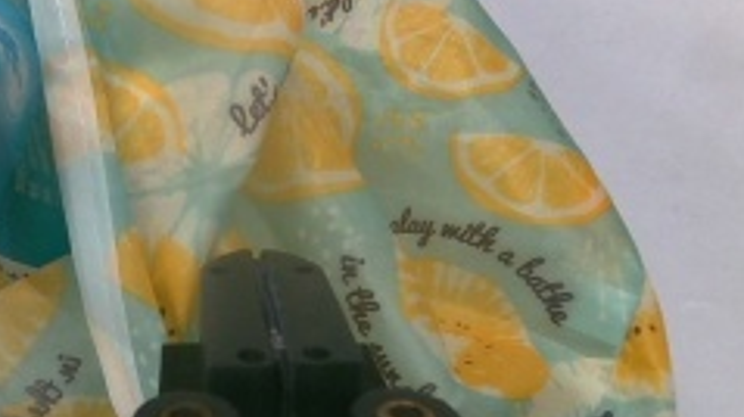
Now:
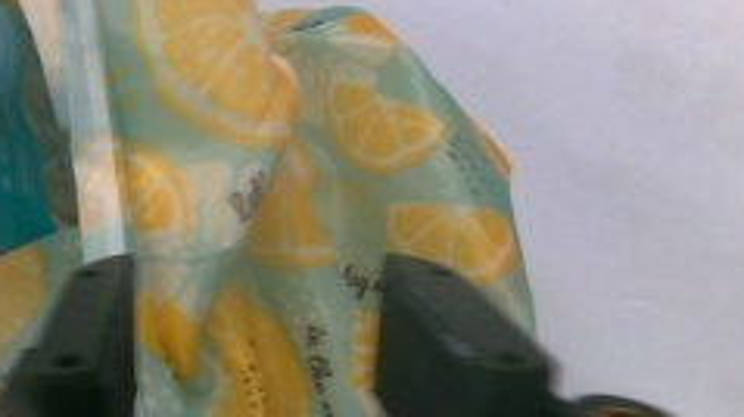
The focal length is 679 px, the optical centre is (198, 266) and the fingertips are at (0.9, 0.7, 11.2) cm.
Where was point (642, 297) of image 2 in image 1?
[700, 297]
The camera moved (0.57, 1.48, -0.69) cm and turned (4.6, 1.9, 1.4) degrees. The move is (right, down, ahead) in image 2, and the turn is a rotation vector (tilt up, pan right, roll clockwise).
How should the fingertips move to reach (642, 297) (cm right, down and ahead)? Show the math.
Match in image 1: (700, 297)
Lens distortion: small
Corrected for the turn = (700, 297) rotated by (-4.6, -1.9, -1.4) degrees = (670, 339)
Shift in y = 339 - 297 = 42 px
Pixels from centre = 339 - 266 = 73 px
Depth = (focal length * move down - pixels from centre * move ahead) / shift = (679 * 1.48 - 73 * (-0.69)) / 42 = (1004.92 - (-50.37)) / 42 = 1055.29 / 42 = 25.1 cm
Right of the camera: about 16.6 cm
Down from the camera: about 1.1 cm
From the fingertips = (right, down, depth) - fingertips = (16.6, 1.1, 25.1) - (0.9, 0.7, 11.2) = (15.7, 0.4, 13.9) cm
Would closing now pinch that exact spot? no
